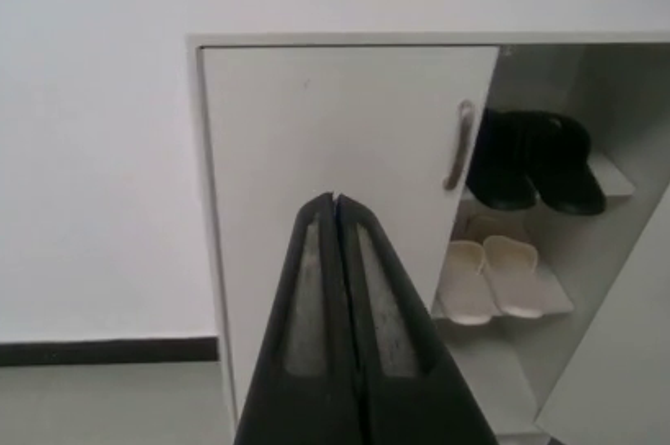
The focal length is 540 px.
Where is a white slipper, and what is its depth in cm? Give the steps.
Location: (510, 269)
Edges: (485, 277), (536, 277)
Size in the image = 536 - 485 = 51 px
Actual size ~ 8.3 cm
Depth = focal length * actual size / size in the image = 540 * 8.3 / 51 = 87.9 cm
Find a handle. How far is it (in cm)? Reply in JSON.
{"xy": [451, 185], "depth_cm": 54.9}
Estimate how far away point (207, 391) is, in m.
1.094
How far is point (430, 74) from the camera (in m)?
0.478
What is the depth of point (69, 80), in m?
0.765
